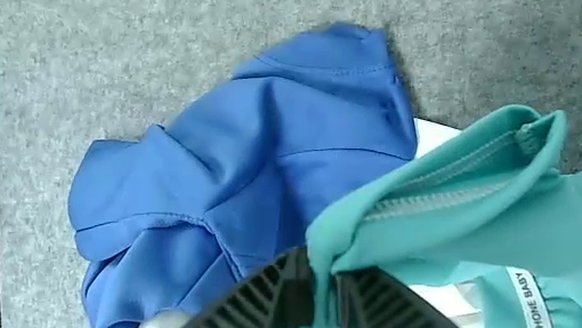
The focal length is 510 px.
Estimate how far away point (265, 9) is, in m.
0.318
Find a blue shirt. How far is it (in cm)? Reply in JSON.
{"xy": [236, 185], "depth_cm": 24.3}
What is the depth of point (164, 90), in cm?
34.0
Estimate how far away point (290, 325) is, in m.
0.118
